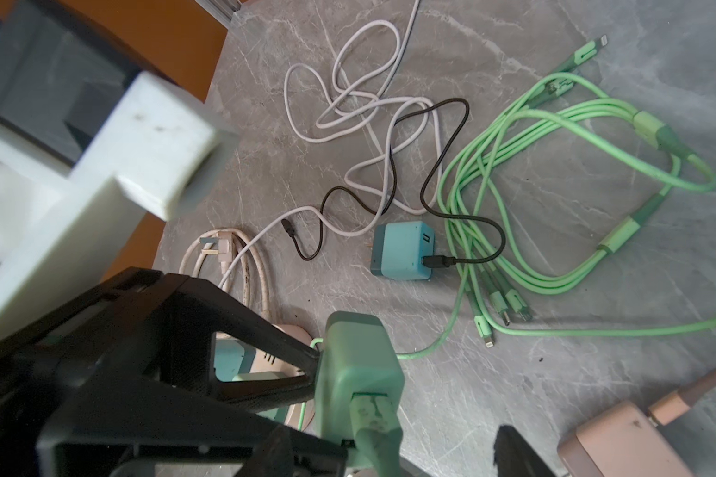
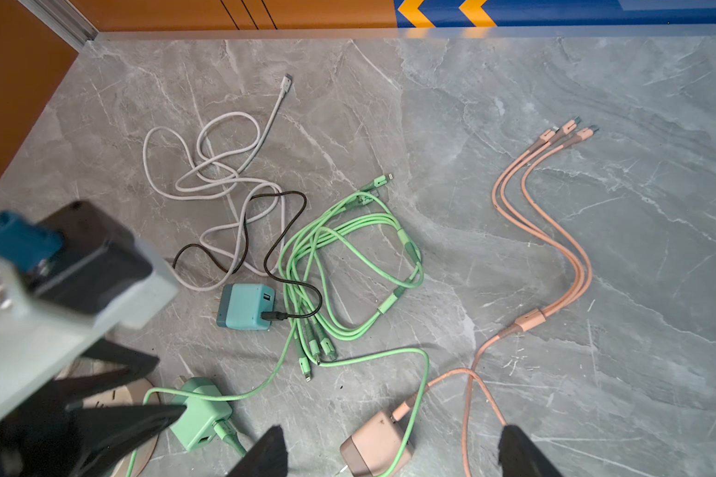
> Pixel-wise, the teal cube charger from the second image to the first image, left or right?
Right.
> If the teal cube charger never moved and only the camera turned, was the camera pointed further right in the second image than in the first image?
Yes.
